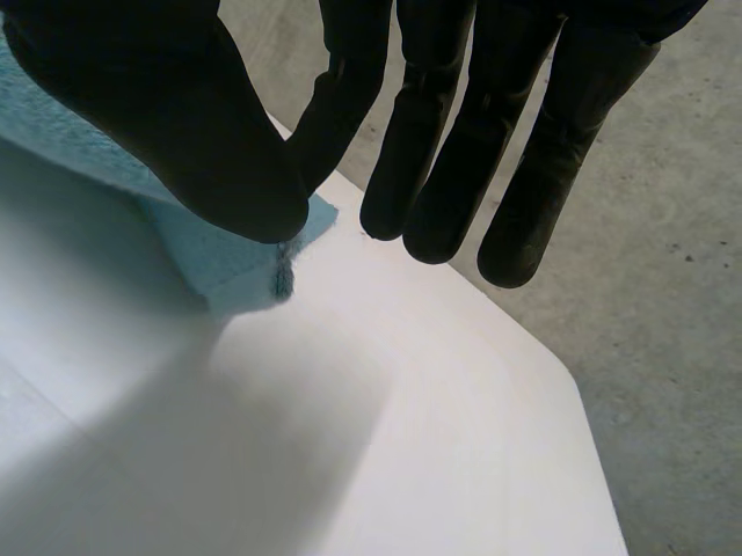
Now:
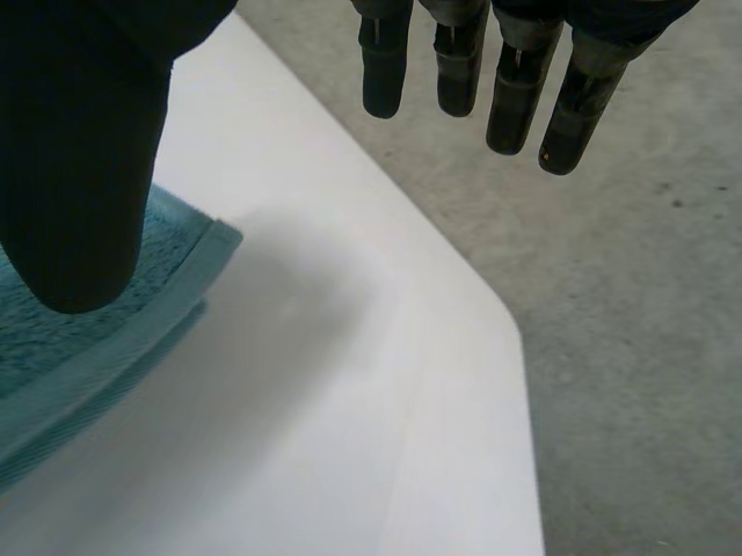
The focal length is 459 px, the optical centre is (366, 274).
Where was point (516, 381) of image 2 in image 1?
[579, 419]
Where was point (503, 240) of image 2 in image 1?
[549, 303]
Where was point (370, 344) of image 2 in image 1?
[468, 389]
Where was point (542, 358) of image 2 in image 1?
[599, 402]
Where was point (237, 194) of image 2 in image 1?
[361, 292]
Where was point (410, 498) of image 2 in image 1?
[519, 490]
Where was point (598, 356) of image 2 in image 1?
[649, 395]
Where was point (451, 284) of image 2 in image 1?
[512, 344]
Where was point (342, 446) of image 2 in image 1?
[469, 453]
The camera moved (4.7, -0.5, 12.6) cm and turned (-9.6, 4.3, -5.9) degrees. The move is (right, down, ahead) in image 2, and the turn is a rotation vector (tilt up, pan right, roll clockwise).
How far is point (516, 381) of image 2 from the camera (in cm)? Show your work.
Same point in image 1: (579, 419)
Lens distortion: small
With the camera's turn undone = (579, 419) rotated by (9.6, -4.3, 5.9) degrees = (520, 353)
Shift in y = 353 - 381 = -28 px
Pixels from centre = 353 - 274 = 79 px
Depth = (focal length · move down - pixels from centre · move ahead) / shift = (459 · (-0.5) - 79 · 12.6) / (-28) = (-229.5 - 995.4) / (-28) = -1224.9 / (-28) = 43.7 cm
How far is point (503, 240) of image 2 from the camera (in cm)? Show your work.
Same point in image 1: (549, 303)
Lens distortion: small
With the camera's turn undone = (549, 303) rotated by (9.6, -4.3, 5.9) degrees = (510, 243)
Shift in x = 510 - 503 = 7 px, too small to triangulate
Estimated depth ≈ 53.1 cm
